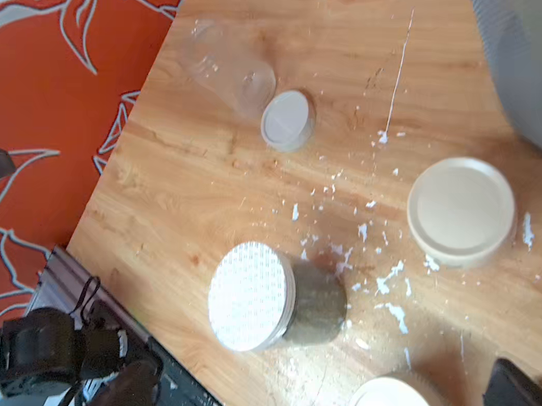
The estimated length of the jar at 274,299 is 13.9 cm.
